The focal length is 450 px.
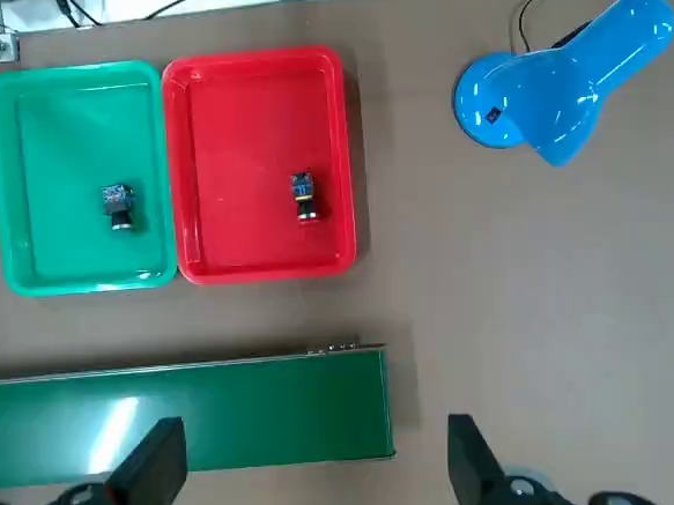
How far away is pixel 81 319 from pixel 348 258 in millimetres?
428

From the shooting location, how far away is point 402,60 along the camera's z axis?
0.67m

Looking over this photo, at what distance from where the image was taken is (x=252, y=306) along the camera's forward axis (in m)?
0.69

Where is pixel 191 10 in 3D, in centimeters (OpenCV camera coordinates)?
(-22.1, -36.6, 68.4)

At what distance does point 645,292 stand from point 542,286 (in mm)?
157

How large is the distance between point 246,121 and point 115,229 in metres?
0.25

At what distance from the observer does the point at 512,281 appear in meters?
0.67

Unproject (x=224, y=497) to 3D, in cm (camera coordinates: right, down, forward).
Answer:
(-17.6, 38.5, 69.4)

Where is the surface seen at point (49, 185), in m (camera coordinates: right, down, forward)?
(-0.444, -0.103, 0.694)

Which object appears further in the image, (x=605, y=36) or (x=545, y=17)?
(x=545, y=17)

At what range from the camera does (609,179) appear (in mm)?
665

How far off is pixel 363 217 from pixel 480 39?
319 millimetres

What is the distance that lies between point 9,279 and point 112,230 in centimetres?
16.4

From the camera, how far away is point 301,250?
0.68 metres

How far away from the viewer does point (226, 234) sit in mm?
685

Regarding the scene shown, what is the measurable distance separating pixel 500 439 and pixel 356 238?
0.38 metres

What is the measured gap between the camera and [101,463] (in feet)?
2.07

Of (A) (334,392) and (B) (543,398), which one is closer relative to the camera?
(A) (334,392)

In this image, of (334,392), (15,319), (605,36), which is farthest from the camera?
(15,319)

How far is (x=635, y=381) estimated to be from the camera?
0.67 metres

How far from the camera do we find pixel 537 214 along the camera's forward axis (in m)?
0.67

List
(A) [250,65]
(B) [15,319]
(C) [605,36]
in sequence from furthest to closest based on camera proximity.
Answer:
(B) [15,319]
(A) [250,65]
(C) [605,36]

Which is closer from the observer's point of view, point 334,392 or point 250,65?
point 334,392
